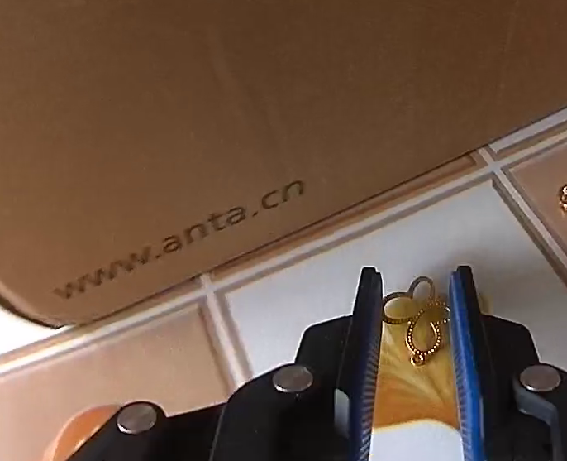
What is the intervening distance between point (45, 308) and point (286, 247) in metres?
0.076

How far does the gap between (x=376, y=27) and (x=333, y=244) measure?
0.225 ft

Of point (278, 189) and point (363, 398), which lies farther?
point (278, 189)

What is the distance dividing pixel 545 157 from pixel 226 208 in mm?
103

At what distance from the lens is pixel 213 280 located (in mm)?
151

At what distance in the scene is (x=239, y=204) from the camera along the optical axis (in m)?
0.131

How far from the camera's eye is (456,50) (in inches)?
4.42

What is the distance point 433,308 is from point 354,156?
0.046 meters

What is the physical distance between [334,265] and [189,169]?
5.3 cm

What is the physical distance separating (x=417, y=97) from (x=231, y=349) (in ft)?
0.278

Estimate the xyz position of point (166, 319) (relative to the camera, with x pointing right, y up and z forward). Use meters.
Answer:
(-0.036, -0.027, 0.147)

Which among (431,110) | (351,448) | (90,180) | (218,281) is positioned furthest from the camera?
(218,281)

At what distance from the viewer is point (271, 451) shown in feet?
0.227

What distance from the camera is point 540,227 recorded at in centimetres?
13.7

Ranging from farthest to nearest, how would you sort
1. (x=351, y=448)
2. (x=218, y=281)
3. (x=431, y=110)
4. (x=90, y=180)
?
1. (x=218, y=281)
2. (x=431, y=110)
3. (x=90, y=180)
4. (x=351, y=448)

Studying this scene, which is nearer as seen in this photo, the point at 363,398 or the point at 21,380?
the point at 363,398

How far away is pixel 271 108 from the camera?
108 mm

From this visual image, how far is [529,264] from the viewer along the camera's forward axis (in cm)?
13.2

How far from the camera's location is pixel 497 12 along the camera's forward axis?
0.348ft

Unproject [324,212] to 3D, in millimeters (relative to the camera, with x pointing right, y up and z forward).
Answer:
(12, 5, 149)

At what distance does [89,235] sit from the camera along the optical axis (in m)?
0.120

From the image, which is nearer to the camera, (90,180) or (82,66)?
(82,66)

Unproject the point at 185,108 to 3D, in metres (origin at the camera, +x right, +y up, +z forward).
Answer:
(-0.020, 0.024, 0.100)
